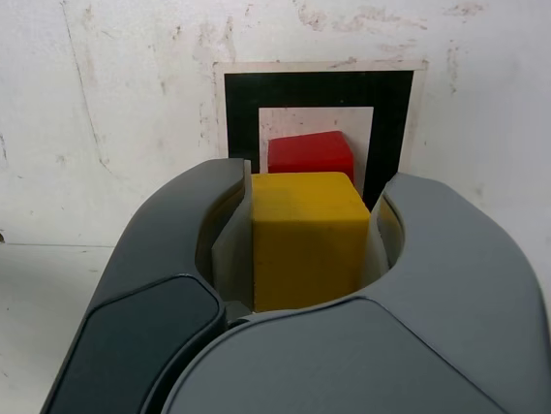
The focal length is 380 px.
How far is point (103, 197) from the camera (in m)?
0.236
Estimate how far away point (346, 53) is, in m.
0.184
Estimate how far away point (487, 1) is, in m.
0.168
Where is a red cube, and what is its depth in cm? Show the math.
Pixel: (320, 151)
Endpoints: (269, 152), (353, 157)
Span in the image = √((353 - 269)² + (157 - 152)²) = 84 px
True span ≈ 4.0 cm
Depth = focal length × true span / span in the image = 380 × 4.0 / 84 = 18.1 cm
